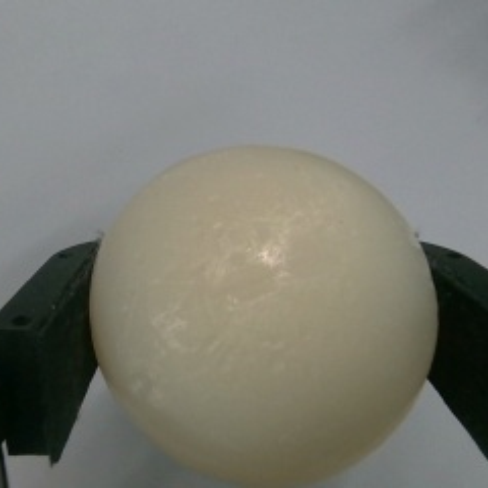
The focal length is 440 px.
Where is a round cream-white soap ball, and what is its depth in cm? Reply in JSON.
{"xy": [267, 324], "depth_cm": 6.9}
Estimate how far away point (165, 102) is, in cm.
20.5
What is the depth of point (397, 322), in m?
0.07
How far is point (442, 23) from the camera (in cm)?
24.7
